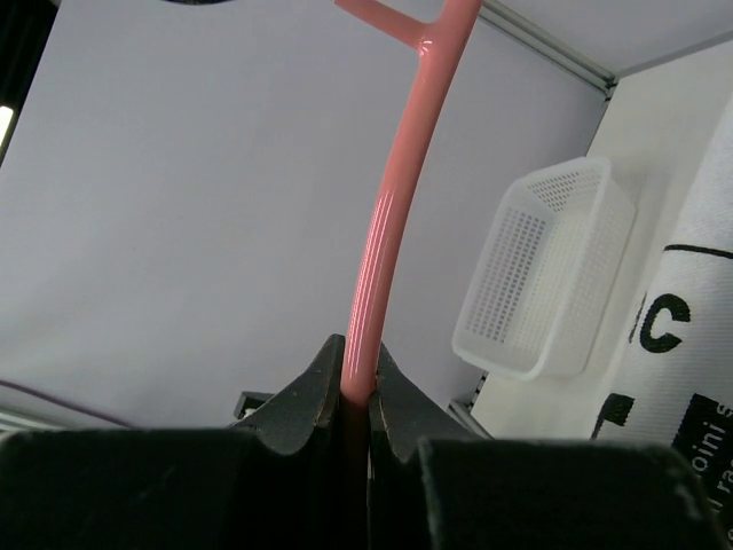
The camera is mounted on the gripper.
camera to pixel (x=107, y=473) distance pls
Looks like 1.3 in.
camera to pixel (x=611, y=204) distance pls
Looks like 24.8 in.
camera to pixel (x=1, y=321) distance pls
Looks like 30.1 in.
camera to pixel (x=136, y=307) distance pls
Looks like 31.7 in.
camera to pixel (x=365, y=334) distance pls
Looks like 3.6 in.
